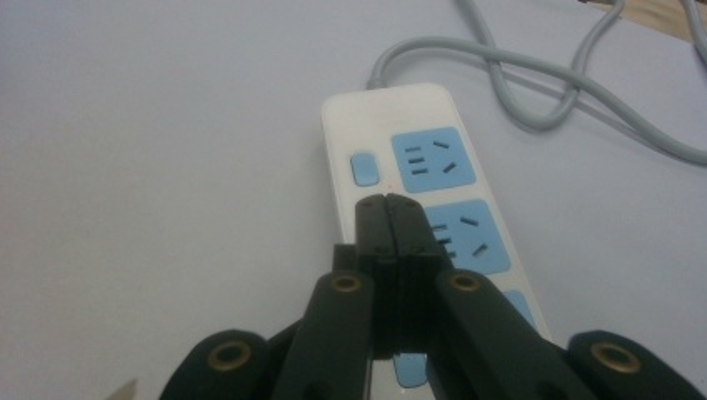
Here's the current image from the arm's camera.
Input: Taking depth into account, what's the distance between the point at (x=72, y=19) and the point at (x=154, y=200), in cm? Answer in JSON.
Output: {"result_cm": 18.3}
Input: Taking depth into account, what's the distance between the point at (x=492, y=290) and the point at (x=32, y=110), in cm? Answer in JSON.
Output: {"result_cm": 28.6}
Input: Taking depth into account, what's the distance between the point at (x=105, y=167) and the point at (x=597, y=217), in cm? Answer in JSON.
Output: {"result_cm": 27.3}
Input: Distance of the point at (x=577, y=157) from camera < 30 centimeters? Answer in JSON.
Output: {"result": true}
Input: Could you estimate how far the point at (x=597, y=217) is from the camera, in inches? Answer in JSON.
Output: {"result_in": 7.5}
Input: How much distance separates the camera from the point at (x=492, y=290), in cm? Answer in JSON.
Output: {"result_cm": 6.8}
